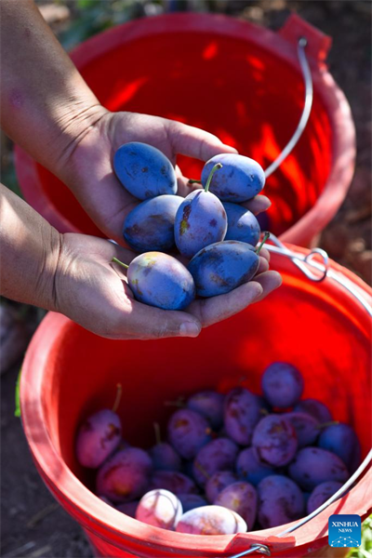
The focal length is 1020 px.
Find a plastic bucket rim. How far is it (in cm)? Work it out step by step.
Position in the image: (263, 41)
Edges: (15, 147), (352, 127)
Size in pixels = √((352 − 15)² + (147 − 127)²) = 338 px
Real size ≈ 30.1 cm
Distance from the camera = focal length × real size / size in pixels = 1020 × 30.1 / 338 = 90.8 cm
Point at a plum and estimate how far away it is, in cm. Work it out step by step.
Position in the image: (199, 221)
Edges: (187, 257), (218, 166)
Size in pixels = √((218 − 187)² + (257 − 166)²) = 96 px
Real size ≈ 6.7 cm
Distance from the camera = focal length × real size / size in pixels = 1020 × 6.7 / 96 = 71.2 cm
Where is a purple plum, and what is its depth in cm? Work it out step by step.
Position in the image: (234, 178)
Edges: (202, 171), (264, 183)
Size in pixels = √((264 − 202)² + (183 − 171)²) = 63 px
Real size ≈ 4.6 cm
Distance from the camera = focal length × real size / size in pixels = 1020 × 4.6 / 63 = 74.5 cm
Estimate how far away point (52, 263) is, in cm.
71.8
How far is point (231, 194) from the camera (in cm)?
74.4
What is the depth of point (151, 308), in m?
0.690
